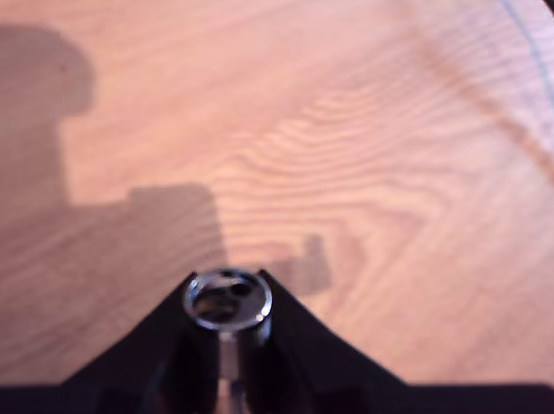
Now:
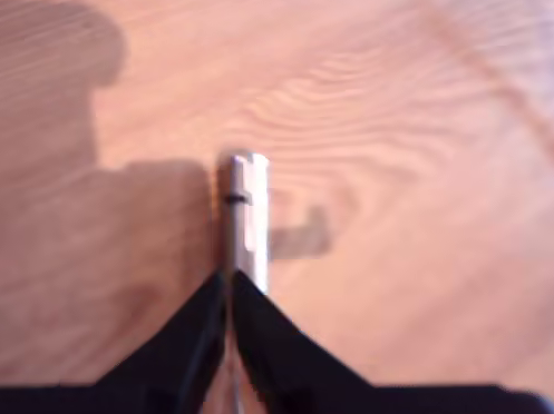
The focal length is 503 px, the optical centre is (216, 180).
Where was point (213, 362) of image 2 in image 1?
on the gripper
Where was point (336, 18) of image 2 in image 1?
[327, 54]
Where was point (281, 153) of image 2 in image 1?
[279, 201]
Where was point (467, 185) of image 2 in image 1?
[475, 225]
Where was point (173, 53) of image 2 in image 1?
[156, 98]
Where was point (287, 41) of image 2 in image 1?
[277, 81]
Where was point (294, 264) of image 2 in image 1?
hidden
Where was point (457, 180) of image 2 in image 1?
[464, 221]
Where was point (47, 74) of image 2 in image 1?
[16, 126]
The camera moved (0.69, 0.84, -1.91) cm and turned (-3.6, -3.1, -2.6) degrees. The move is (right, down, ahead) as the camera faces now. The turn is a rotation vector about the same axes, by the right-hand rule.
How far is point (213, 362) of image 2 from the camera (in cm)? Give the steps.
In image 1: it moves with the camera, so can't triangulate
Estimated depth ~ 10.5 cm
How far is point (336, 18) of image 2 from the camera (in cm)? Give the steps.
In image 1: (327, 54)
Lens distortion: small
Without the rotation = (327, 54) rotated by (3.6, 3.1, 2.6) degrees = (365, 24)
Parallax in x = 365 - 336 = 29 px
Pixels from centre = 365 - 216 = 149 px
Depth = (focal length * move right - pixels from centre * move ahead) / parallax = (503 * 0.69 - 149 * (-1.91)) / 29 = (347.07 - (-284.59)) / 29 = 631.66 / 29 = 21.8 cm
